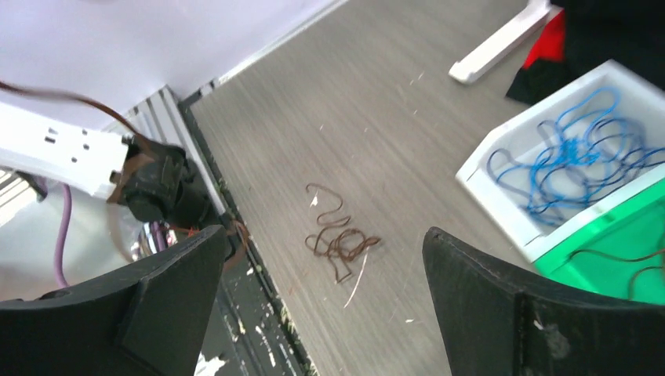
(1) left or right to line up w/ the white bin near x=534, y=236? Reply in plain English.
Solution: Measured against the claw, the white bin lies right.
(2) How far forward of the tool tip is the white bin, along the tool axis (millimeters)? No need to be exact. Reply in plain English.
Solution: Only counting the approach direction, the white bin is forward of the fingertip plane by 93mm.
